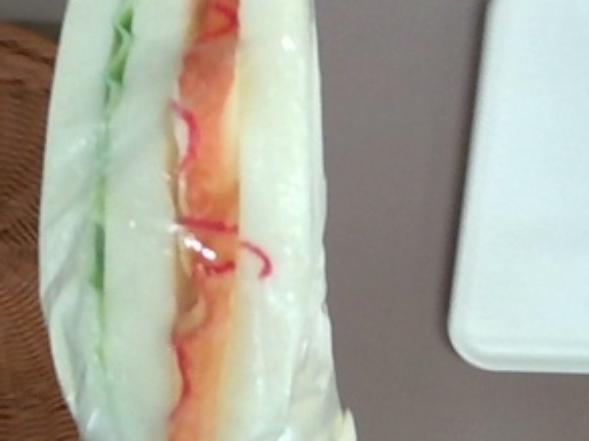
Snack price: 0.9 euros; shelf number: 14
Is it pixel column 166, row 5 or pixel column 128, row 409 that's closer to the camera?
pixel column 128, row 409

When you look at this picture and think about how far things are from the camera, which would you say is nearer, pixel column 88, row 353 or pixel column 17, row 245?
pixel column 88, row 353

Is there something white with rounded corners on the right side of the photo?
Yes, there is.

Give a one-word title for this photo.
Sandwich

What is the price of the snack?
0.9 euros

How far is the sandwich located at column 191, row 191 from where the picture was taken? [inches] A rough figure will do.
approximately 5 inches

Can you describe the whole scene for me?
A sandwich in clear wrapping stands out on the left, with white bread, a green layer and an orange filling with thin red strands. Behind it is a plain grey-brown surface, with part of a brown woven object at the left edge. A smooth white object with a rounded corner is partly visible on the right.

